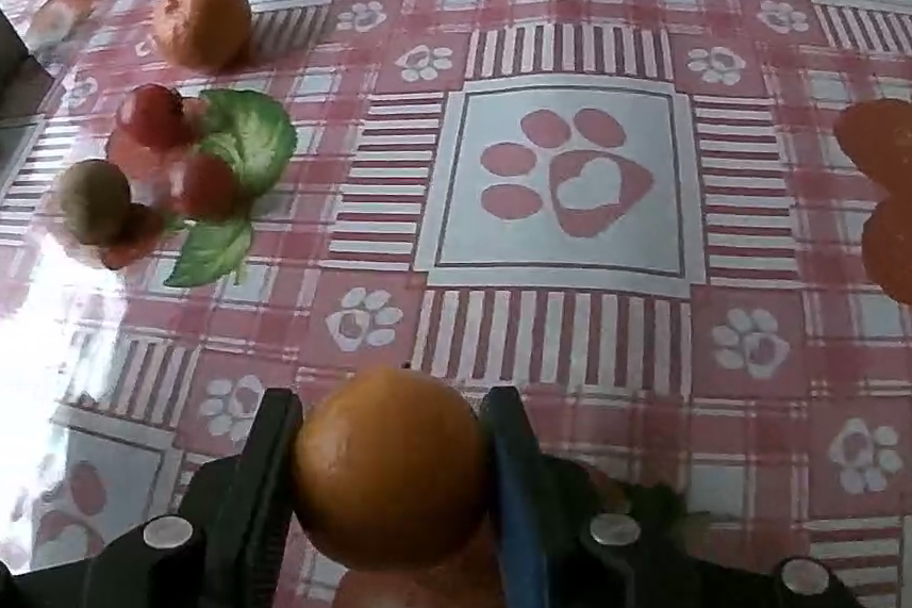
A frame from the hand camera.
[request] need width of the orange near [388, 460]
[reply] Around 3.0 cm.
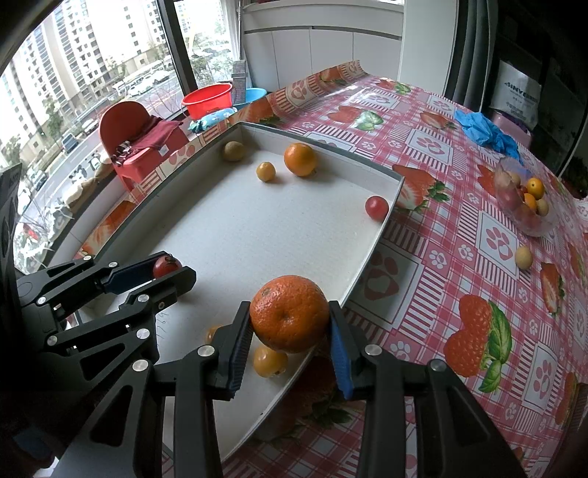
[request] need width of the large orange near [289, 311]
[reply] Around 3.7 cm.
